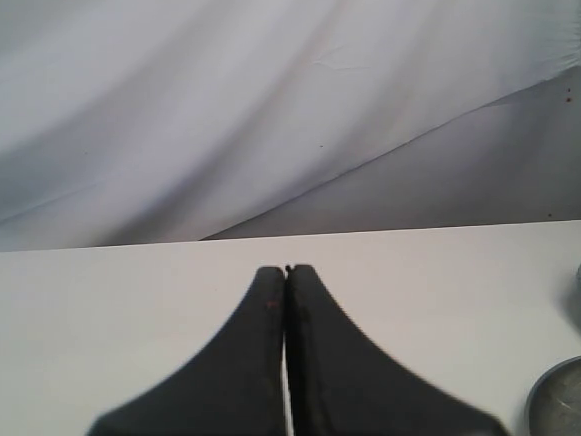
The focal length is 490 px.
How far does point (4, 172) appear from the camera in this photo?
63.7 centimetres

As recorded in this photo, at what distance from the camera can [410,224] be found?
0.820 meters

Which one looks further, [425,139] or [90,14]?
[425,139]

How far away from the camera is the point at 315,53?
640 mm

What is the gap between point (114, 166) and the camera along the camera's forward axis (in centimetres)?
67.0

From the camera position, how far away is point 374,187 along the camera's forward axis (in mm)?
771

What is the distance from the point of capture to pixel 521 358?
39.4cm

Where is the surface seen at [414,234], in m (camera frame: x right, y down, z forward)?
(0.144, 0.019, 0.577)

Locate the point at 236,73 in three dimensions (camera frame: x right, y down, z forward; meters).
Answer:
(-0.071, -0.189, 0.635)

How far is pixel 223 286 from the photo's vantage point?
1.614 feet

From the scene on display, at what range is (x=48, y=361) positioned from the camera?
1.322 ft

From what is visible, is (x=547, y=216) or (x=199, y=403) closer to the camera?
(x=199, y=403)

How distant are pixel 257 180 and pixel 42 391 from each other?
415 millimetres

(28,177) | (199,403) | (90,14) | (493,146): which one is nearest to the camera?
(199,403)

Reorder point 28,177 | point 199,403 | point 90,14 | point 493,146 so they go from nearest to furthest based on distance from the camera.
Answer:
point 199,403
point 90,14
point 28,177
point 493,146

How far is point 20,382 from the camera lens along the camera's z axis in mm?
383

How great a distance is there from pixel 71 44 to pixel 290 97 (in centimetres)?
27.9

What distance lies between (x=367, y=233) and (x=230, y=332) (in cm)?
51.1

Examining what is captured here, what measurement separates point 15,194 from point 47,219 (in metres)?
0.052

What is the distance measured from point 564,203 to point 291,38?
1.731 ft

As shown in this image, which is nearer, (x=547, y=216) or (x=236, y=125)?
(x=236, y=125)

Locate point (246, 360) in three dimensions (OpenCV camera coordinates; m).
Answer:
(-0.007, 0.022, 0.076)

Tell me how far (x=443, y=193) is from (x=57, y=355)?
1.960 feet
